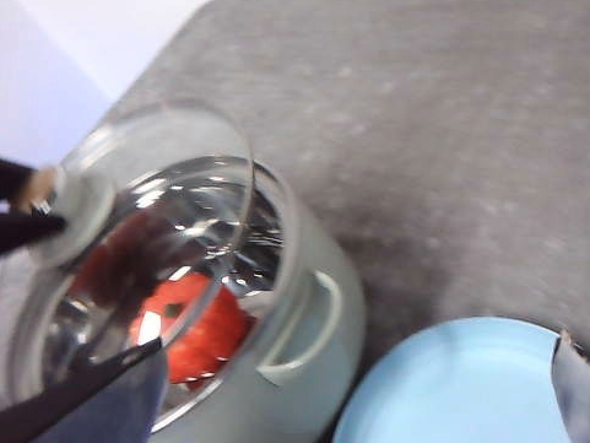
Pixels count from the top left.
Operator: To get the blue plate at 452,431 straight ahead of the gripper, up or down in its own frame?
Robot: down
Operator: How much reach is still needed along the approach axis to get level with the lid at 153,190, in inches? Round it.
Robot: about 13 in
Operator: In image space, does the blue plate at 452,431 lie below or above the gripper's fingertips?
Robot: below
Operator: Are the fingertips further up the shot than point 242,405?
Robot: yes
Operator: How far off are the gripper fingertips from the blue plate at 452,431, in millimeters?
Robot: about 273 mm
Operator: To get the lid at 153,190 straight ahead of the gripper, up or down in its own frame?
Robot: down
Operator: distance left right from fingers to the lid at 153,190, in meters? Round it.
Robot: 0.17 m to the left
